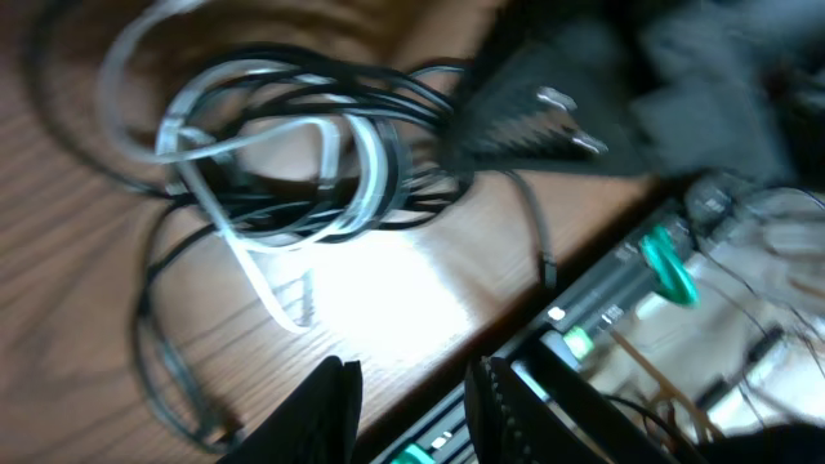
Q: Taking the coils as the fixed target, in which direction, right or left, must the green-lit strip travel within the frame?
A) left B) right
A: A
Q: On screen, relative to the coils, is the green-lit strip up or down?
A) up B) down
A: B
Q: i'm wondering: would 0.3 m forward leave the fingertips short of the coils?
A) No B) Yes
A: A
